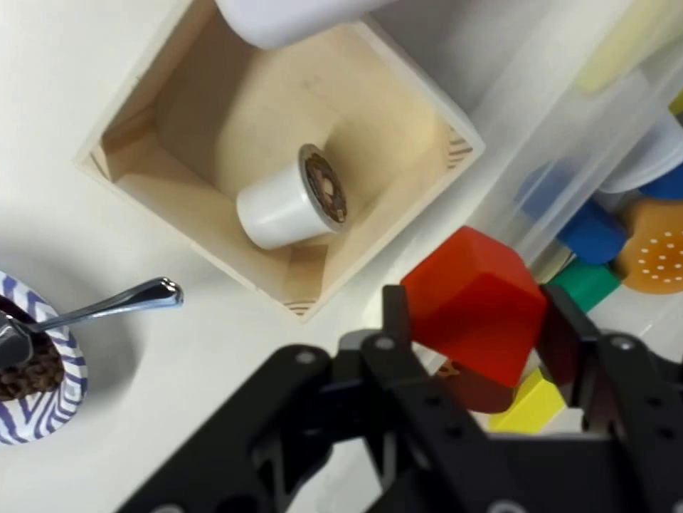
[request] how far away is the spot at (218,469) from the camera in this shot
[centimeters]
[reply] Approx. 8.7 cm.
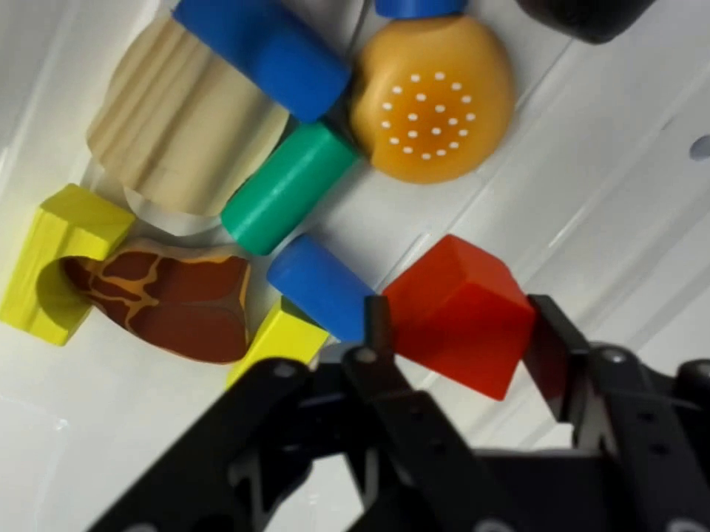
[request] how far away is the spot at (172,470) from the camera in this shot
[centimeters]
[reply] Approx. 8.9 cm.
